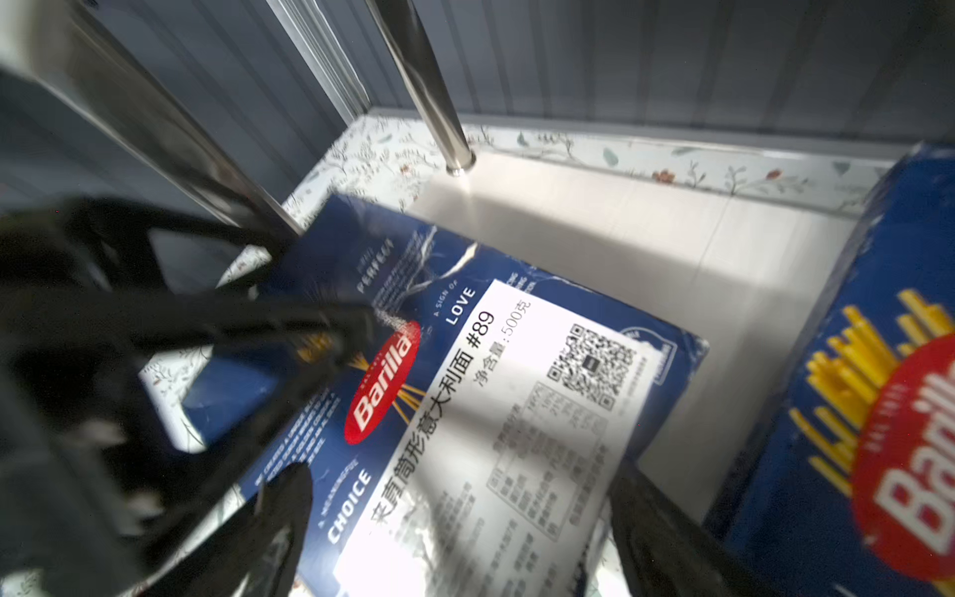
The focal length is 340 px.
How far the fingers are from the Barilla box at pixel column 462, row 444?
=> Roughly 0.8 inches.
